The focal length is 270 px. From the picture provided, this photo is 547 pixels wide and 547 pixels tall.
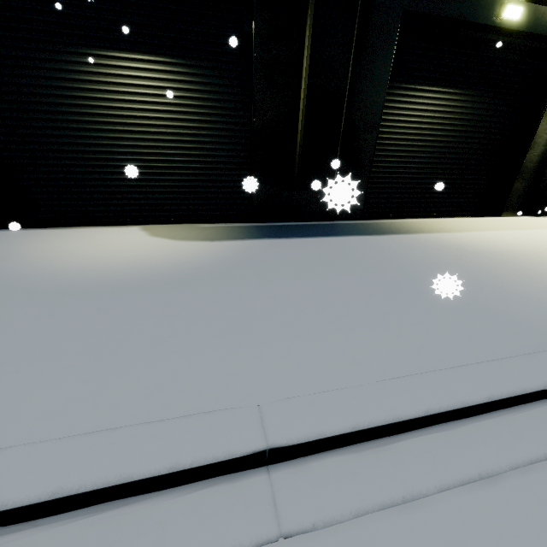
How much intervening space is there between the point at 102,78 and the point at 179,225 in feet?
9.93

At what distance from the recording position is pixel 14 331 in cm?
282

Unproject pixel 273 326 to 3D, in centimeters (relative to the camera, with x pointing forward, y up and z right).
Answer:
(308, -59, 0)

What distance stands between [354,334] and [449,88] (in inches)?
294

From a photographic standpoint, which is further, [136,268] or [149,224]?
[149,224]

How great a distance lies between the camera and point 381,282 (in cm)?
417

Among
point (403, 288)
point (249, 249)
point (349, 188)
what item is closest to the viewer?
point (349, 188)

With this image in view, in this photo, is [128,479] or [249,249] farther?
[249,249]

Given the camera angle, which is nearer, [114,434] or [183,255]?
[114,434]

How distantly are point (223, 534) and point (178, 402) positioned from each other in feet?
2.89

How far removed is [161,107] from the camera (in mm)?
5641

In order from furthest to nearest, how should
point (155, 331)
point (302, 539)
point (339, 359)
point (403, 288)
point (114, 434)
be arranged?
1. point (403, 288)
2. point (155, 331)
3. point (339, 359)
4. point (114, 434)
5. point (302, 539)

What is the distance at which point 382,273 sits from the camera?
14.6ft

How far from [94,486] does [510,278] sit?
5889mm

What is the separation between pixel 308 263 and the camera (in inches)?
183

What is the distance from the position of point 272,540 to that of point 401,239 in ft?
19.0

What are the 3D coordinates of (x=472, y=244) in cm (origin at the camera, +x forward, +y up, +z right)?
(600, 63, 436)

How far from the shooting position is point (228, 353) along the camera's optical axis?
2666mm

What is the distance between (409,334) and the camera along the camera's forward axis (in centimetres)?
305

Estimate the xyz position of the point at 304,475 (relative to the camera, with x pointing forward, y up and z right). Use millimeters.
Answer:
(1912, -1413, 218)

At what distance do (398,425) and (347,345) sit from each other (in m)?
0.85

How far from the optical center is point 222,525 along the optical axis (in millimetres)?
1646

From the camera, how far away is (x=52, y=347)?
8.63 feet
